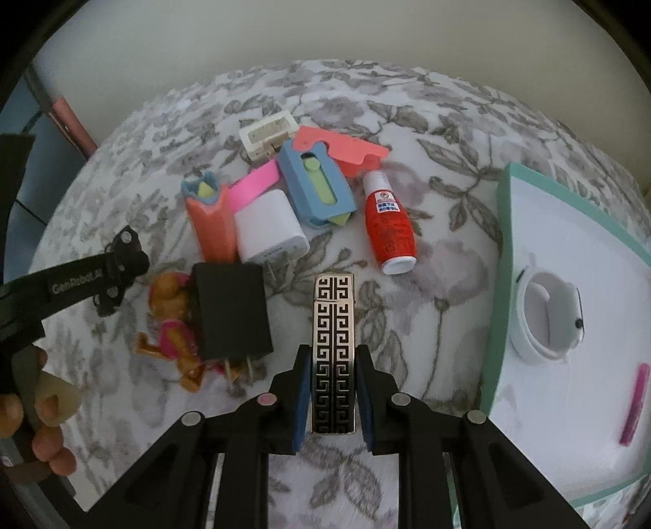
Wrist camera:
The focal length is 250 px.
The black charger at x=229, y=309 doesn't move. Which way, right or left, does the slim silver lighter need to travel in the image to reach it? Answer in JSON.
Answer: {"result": "left"}
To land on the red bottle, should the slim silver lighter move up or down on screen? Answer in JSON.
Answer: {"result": "up"}
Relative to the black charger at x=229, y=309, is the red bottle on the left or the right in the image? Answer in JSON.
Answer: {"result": "right"}
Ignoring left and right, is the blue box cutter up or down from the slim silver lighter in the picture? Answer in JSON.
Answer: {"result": "up"}
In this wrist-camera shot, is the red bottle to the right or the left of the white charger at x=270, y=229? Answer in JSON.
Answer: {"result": "right"}
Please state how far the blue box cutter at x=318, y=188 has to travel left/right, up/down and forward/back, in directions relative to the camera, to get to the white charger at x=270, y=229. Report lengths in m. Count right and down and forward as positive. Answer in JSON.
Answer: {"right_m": -0.027, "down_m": 0.031, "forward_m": -0.014}
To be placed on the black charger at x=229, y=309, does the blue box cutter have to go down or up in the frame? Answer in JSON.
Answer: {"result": "down"}
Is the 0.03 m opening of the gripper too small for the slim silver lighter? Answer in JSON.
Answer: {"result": false}
